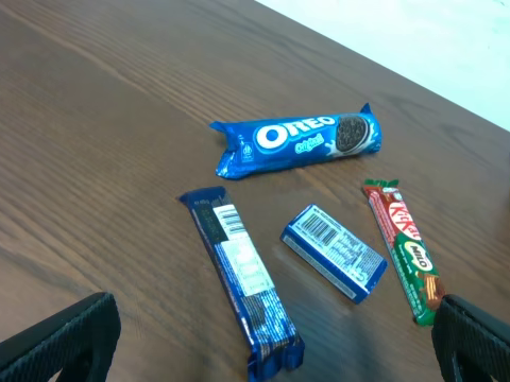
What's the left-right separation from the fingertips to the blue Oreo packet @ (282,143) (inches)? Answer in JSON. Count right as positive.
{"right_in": 0.3}

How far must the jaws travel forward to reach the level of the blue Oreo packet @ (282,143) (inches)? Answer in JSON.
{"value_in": 8.6}

